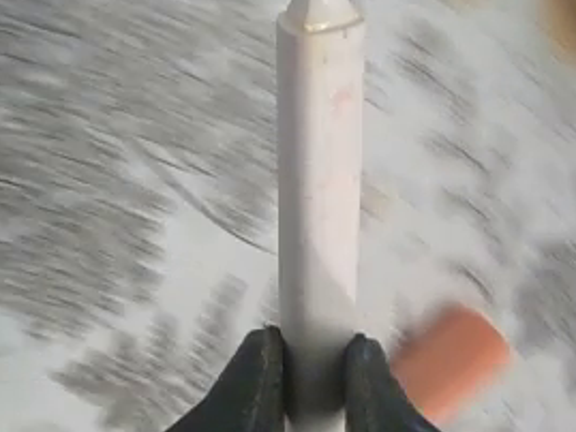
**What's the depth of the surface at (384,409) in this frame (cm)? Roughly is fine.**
10

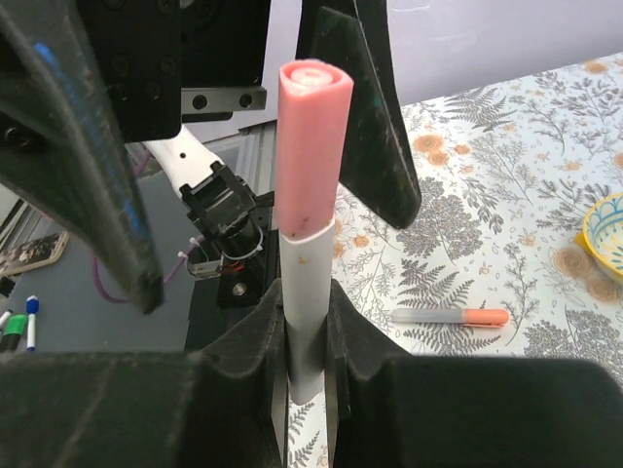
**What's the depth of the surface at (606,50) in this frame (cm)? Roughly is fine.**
65

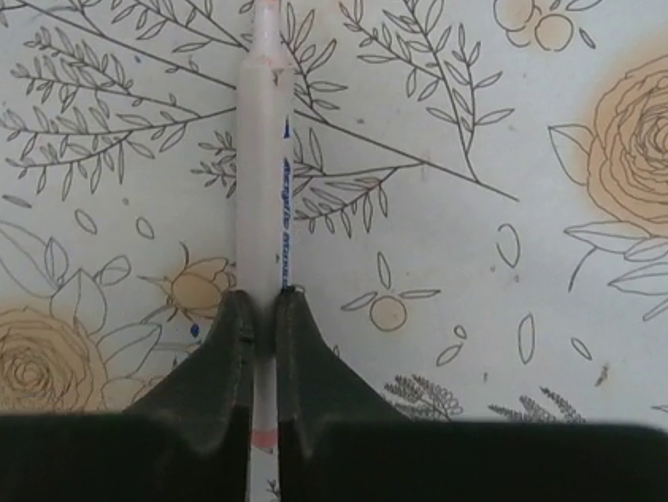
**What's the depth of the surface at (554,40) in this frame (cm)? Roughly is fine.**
14

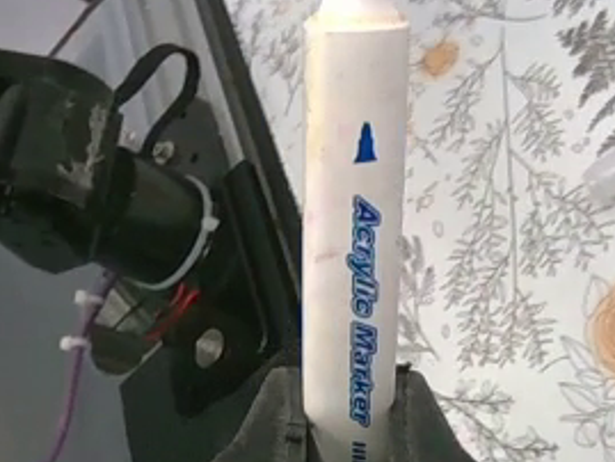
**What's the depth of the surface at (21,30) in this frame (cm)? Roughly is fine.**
74

